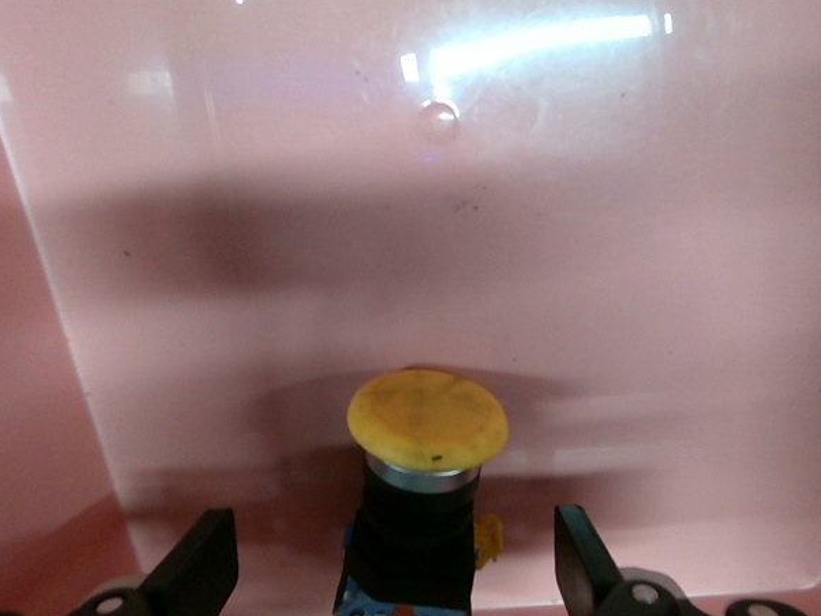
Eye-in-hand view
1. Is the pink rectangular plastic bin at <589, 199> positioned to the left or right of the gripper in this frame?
Right, I think.
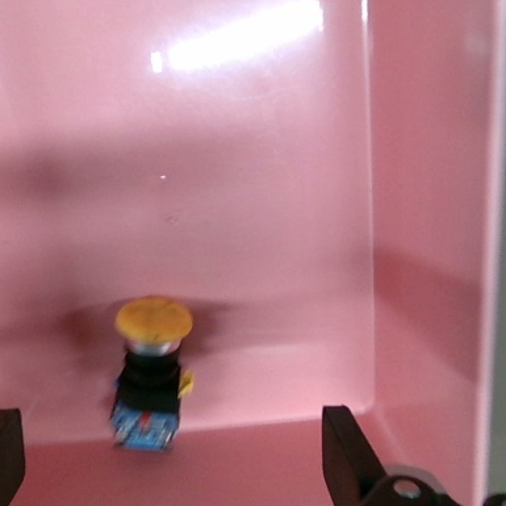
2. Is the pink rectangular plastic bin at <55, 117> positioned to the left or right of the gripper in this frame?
Left, I think.
